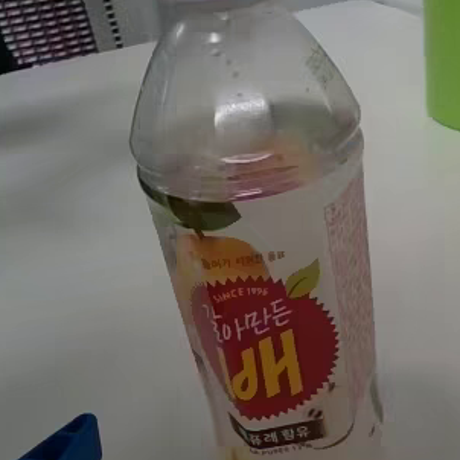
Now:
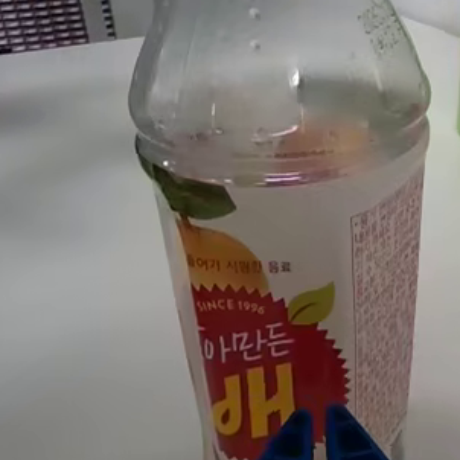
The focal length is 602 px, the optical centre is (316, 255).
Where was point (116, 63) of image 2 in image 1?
[122, 72]
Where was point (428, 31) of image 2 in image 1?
[409, 17]
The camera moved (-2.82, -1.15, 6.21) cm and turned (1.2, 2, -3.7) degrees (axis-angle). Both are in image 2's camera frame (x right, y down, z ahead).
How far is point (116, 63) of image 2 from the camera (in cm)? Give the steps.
Same point in image 1: (122, 72)
Lens distortion: small
Without the rotation = (122, 72) rotated by (-1.2, -2, 3.7) degrees = (112, 71)
Disparity in y = 71 - 63 = 8 px, too small to triangulate
Estimated depth ~ 72.4 cm
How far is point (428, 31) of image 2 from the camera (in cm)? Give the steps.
Same point in image 1: (409, 17)
Lens distortion: small
Without the rotation = (409, 17) rotated by (-1.2, -2, 3.7) degrees = (401, 38)
Disparity in x = 401 - 428 = -27 px
Pixels from centre = 401 - 316 = 85 px
Depth = (focal length * move right - pixels from centre * move ahead) / disparity = (602 * (-2.82) - 85 * 6.21) / (-27) = (-1697.64 - 527.85) / (-27) = -2225.49 / (-27) = 82.4 cm
